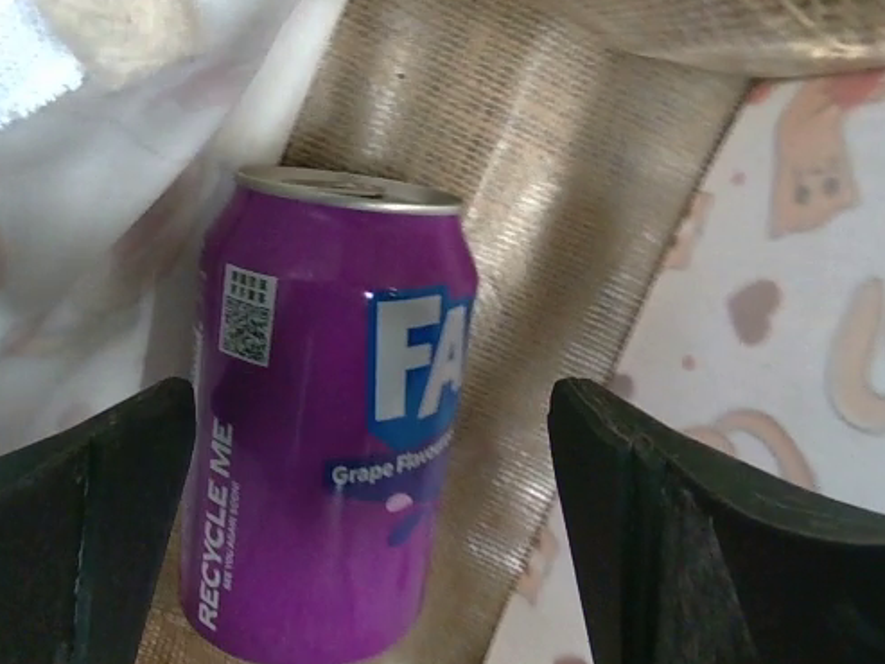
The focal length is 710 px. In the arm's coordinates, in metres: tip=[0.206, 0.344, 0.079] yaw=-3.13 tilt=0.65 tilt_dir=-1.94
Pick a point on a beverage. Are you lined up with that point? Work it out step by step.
Beverage: at (332, 490)
Where the gripper would land if lowered vertically: (374, 385)
Error right in the picture ≈ -0.011 m
Error up in the picture ≈ -0.016 m
Picture right, in the arm's axes = (cos(yaw), sin(yaw)) = (cos(-3.13), sin(-3.13)) = (-1.000, -0.012)
Picture up, in the arm's axes = (-sin(yaw), cos(yaw)) = (0.012, -1.000)
Move = error right × picture right + error up × picture up = -0.011 × (-1.000, -0.012) + (-0.016) × (0.012, -1.000) = (0.011, 0.016) m
Goal = tip + move = (0.206, 0.344) + (0.011, 0.016) = (0.217, 0.360) m
Length of the move = √(0.011² + 0.016²) = 0.019 m
Lined up (within 0.02 m)? 0.019 < 0.02, so yes
